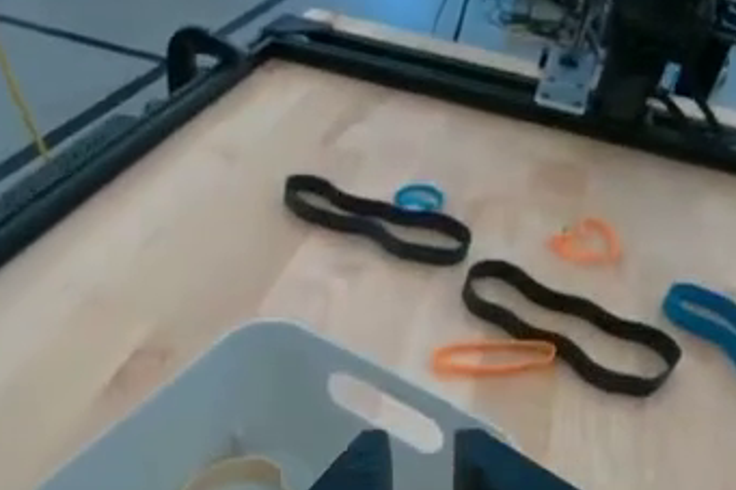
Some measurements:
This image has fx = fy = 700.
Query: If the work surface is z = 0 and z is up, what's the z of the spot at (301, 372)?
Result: Its height is 2.3 inches.
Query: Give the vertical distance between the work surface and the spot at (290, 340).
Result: It's 2.9 inches up.
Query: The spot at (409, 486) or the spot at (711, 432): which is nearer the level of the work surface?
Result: It's the spot at (711, 432).
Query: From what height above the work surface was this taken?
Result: The camera is at 11.1 inches.
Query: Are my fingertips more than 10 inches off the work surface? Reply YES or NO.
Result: NO.
